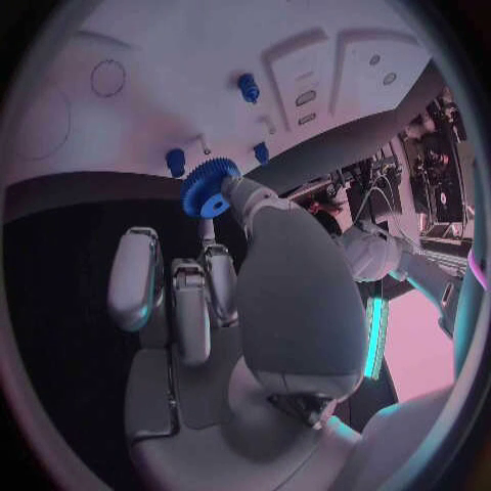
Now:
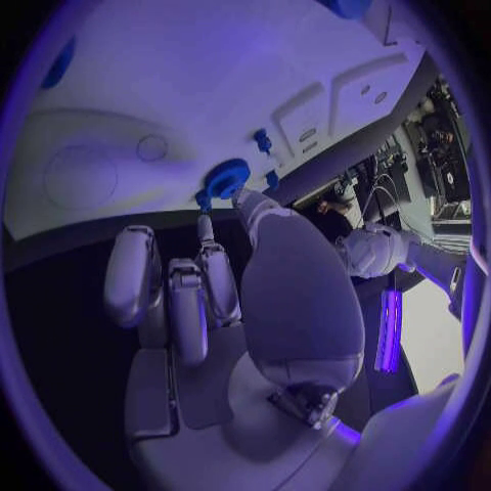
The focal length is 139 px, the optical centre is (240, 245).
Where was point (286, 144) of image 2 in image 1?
[280, 105]
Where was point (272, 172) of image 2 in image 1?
[262, 144]
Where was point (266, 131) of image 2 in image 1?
[254, 76]
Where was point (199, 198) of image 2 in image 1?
[170, 161]
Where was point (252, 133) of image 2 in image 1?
[235, 75]
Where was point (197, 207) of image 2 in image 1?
[169, 172]
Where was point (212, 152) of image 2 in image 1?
[183, 95]
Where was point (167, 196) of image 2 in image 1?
[131, 151]
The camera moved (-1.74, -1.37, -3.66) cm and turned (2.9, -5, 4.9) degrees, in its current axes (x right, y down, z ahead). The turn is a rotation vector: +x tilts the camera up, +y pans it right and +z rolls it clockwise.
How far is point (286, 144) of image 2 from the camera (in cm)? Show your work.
In image 1: (280, 105)
Lens distortion: too large to triangulate
Depth ≈ 16.3 cm
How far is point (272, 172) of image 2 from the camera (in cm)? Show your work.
In image 1: (262, 144)
Lens distortion: too large to triangulate
Depth ≈ 22.4 cm
